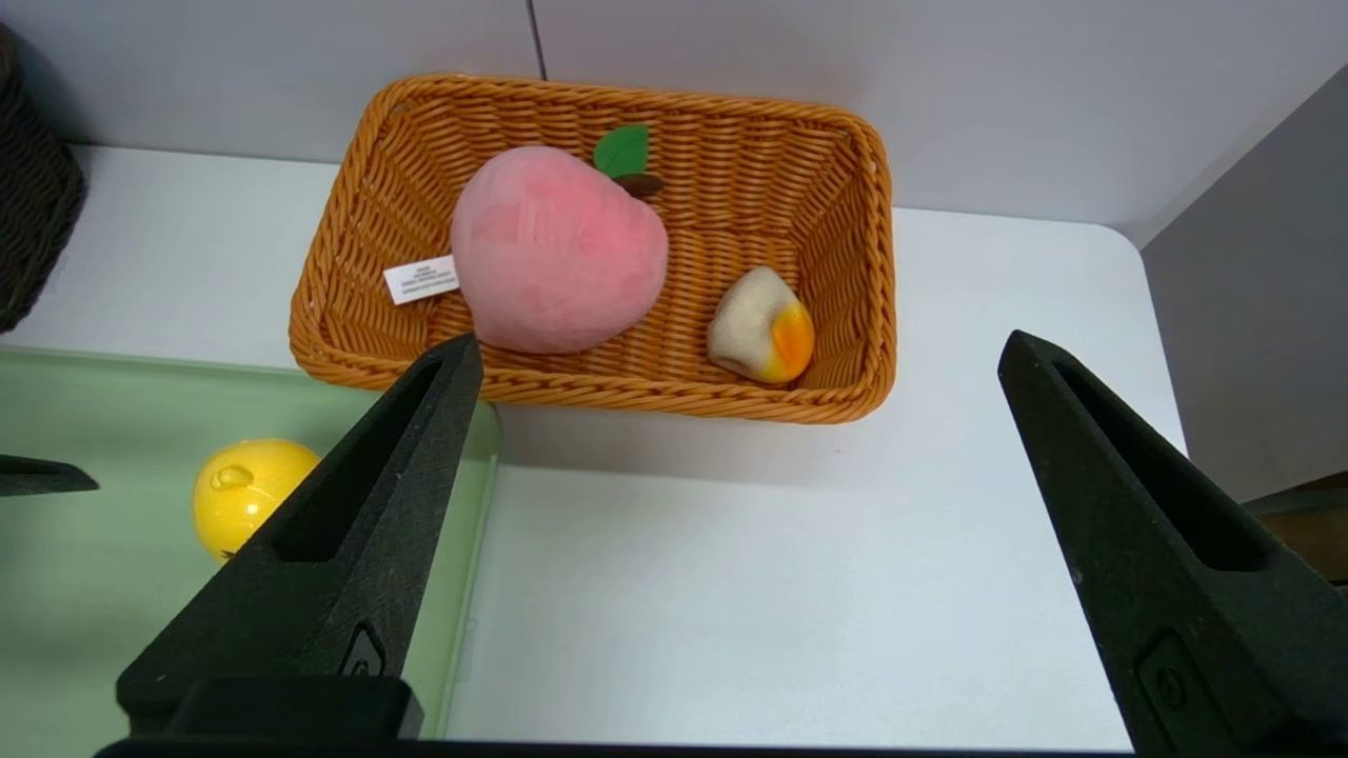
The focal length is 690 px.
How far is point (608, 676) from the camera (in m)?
0.35
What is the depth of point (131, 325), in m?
0.43
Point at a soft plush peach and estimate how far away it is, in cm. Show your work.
Pixel: (559, 240)
Opposite edges: (452, 250), (667, 250)
Size in the image = 667 - 452 = 215 px
True size ~ 11.6 cm
Distance = focal length * true size / size in the image = 690 * 11.6 / 215 = 37.2 cm
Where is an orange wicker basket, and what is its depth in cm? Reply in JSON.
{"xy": [770, 166], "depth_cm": 41.8}
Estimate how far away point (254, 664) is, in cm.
6.1
